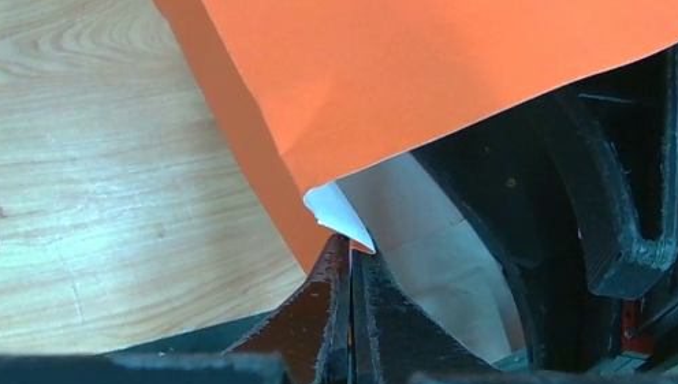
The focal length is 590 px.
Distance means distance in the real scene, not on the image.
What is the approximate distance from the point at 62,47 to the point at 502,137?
0.767 feet

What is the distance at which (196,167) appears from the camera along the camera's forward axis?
334 mm

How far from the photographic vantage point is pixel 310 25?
10.8cm

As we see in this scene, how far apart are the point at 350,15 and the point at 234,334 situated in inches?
10.83

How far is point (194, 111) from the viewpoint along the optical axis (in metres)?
0.332

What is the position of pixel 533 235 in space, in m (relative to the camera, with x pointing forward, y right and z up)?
(0.201, 0.067, -0.015)

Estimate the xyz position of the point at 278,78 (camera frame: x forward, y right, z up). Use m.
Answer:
(0.105, -0.011, 0.020)

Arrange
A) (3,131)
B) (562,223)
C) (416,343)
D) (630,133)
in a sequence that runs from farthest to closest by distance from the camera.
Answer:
(3,131) > (562,223) > (630,133) > (416,343)

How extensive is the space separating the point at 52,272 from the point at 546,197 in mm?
257

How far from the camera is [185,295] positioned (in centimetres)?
33.9

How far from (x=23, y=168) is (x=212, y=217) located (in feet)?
0.330

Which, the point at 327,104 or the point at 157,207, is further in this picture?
the point at 157,207

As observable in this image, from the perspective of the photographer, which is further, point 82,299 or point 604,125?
point 82,299

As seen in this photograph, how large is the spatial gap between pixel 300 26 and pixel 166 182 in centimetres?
24.1

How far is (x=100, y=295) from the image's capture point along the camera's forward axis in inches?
12.89

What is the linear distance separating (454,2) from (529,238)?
0.115 m

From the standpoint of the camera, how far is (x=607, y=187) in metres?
0.110

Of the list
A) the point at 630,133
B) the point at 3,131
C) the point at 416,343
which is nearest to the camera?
the point at 416,343

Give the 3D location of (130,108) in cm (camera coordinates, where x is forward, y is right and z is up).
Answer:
(32.3, -11.3, 4.5)

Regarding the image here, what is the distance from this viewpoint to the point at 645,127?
126mm

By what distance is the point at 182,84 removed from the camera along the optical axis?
0.329 meters

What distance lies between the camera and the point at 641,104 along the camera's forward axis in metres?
0.127

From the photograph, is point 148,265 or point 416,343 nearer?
point 416,343
